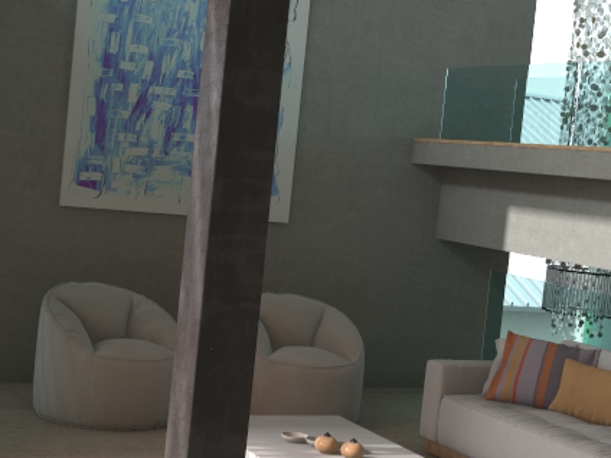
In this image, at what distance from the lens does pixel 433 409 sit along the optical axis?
7647 millimetres

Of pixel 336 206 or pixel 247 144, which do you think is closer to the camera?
pixel 247 144

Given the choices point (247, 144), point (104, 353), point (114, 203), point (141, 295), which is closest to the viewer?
point (247, 144)

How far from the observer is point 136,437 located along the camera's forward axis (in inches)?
294

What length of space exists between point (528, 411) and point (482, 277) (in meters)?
3.07

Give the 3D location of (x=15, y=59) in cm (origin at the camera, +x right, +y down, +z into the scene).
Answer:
(-194, -113, 858)

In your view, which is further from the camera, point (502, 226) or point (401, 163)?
point (401, 163)

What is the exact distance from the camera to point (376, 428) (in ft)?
27.5

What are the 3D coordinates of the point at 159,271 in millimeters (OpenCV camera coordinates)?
(-1043, 304, 9131)

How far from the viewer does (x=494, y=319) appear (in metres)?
10.1

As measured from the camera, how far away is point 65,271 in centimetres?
885

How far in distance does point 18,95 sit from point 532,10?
4213 millimetres

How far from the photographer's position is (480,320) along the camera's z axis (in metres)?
10.3

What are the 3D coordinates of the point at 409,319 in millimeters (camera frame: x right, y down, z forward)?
(827, 712, 10043)

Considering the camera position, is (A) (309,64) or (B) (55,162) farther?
(A) (309,64)

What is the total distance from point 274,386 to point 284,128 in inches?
89.0

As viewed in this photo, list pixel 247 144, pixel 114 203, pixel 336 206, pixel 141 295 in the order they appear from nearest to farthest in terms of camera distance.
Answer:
pixel 247 144 < pixel 141 295 < pixel 114 203 < pixel 336 206

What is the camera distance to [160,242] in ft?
29.9

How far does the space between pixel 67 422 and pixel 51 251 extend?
1604mm

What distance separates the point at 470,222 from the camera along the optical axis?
9.64m

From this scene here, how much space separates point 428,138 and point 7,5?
3.24 m

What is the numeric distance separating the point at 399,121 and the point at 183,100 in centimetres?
178

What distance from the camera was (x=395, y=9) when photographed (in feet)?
32.0
